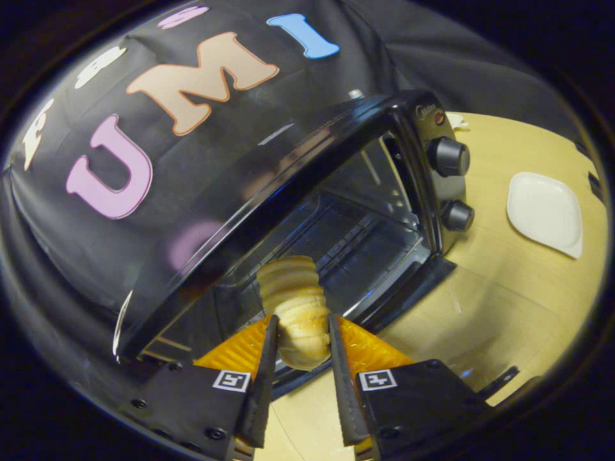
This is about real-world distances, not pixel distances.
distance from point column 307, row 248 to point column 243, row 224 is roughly 23.9 centimetres
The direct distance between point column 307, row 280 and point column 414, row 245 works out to 13.5 centimetres.
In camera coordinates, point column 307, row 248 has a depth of 32.8 centimetres.
